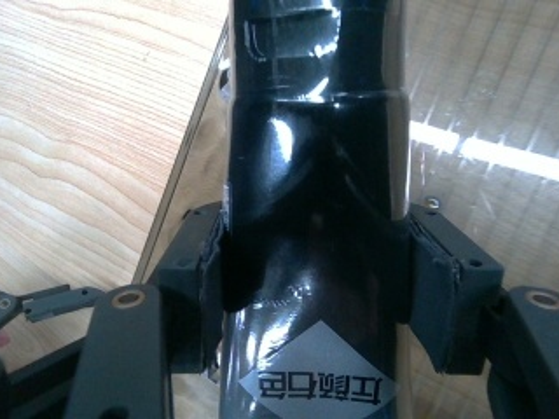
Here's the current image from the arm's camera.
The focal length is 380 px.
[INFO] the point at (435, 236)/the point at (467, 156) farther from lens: the point at (467, 156)
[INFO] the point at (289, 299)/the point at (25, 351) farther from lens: the point at (25, 351)
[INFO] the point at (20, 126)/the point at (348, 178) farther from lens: the point at (20, 126)
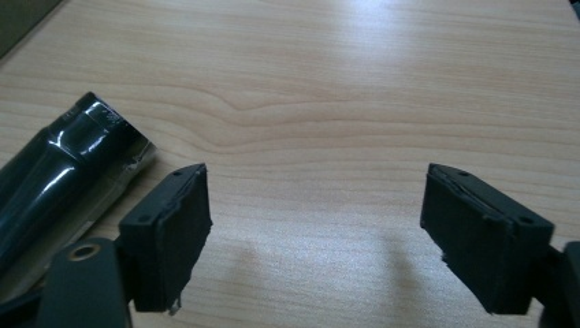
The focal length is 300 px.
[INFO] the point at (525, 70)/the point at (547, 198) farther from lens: the point at (525, 70)
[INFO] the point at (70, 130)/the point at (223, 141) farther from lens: the point at (223, 141)
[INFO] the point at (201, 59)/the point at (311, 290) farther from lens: the point at (201, 59)
